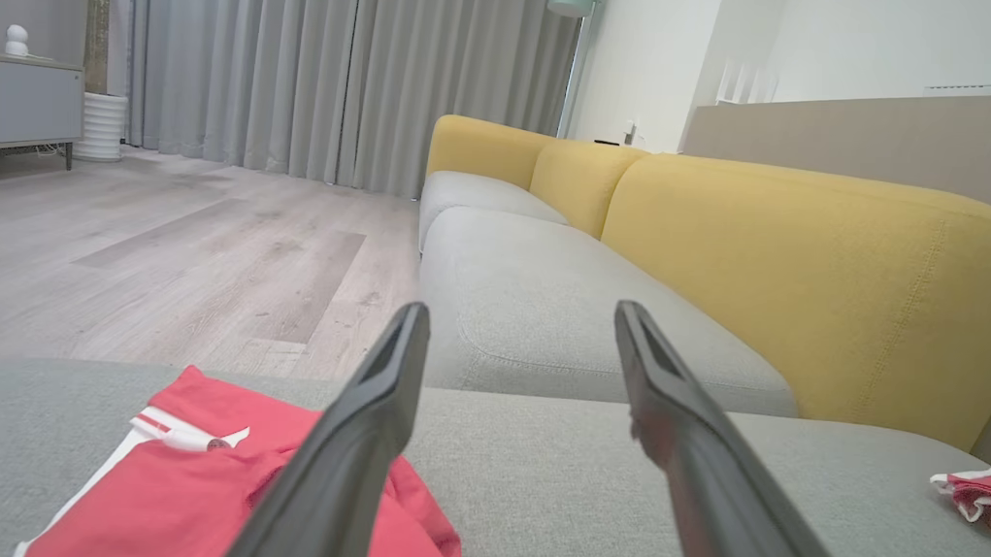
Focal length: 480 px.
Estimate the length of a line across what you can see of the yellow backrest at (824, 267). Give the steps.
True size ≈ 41.5 cm
Endpoints: (797, 401), (843, 176)
Apparent size = √((843 − 797)² + (401 − 176)²) = 230 px
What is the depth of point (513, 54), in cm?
342.9
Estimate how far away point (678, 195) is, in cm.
127.6
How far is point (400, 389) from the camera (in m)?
0.079
